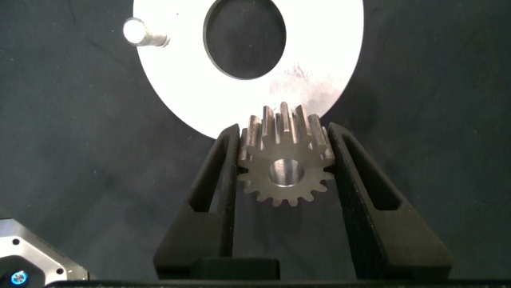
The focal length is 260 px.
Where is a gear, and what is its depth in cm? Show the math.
Pixel: (286, 153)
Edge pixels: (240, 152), (334, 156)
Size in the image = √((334 - 240)² + (156 - 152)²) = 94 px
Actual size ≈ 3.7 cm
Distance from the camera = focal length · actual size / size in the image = 260 · 3.7 / 94 = 10.2 cm
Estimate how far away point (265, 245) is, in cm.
22.0
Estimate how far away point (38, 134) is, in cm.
20.6
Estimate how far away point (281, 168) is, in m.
0.12
